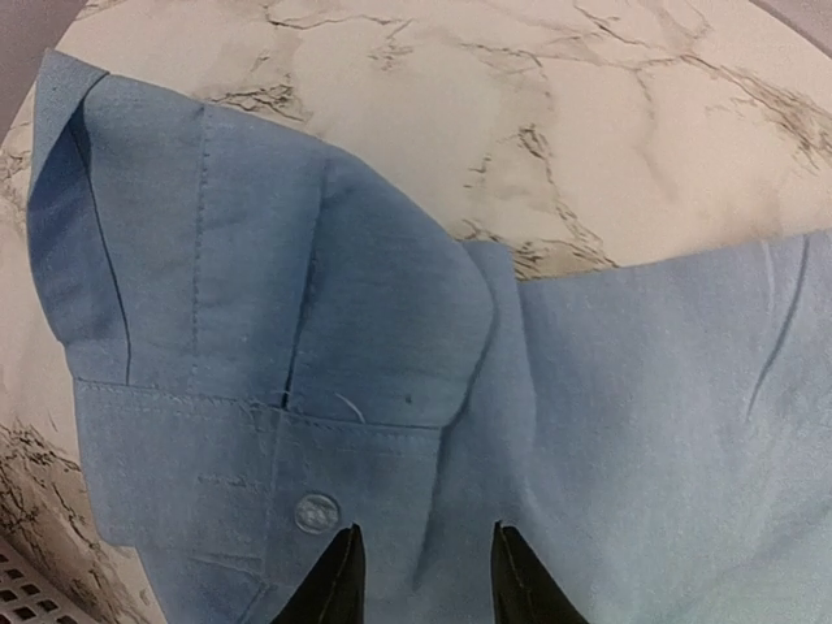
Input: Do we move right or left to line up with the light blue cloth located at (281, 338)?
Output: Left
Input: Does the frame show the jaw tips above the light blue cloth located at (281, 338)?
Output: No
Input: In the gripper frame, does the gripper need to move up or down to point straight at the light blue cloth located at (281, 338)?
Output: Up
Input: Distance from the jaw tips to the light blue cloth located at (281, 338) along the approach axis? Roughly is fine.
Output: 3 centimeters
